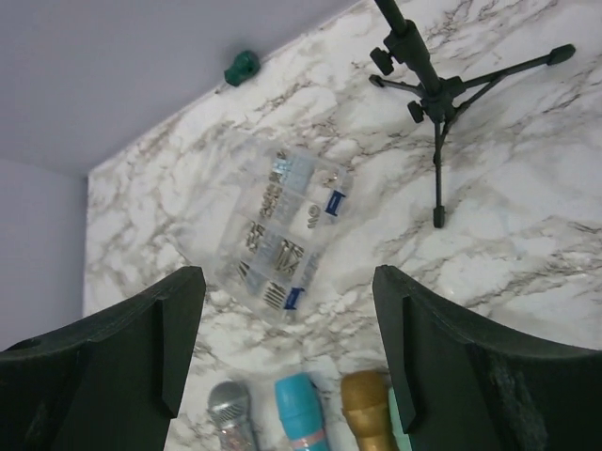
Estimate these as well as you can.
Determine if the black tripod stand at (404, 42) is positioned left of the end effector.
Nope.
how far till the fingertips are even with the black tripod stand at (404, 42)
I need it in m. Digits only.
0.188
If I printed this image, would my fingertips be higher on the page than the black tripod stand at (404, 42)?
Nope.
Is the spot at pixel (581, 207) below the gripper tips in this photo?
Nope.
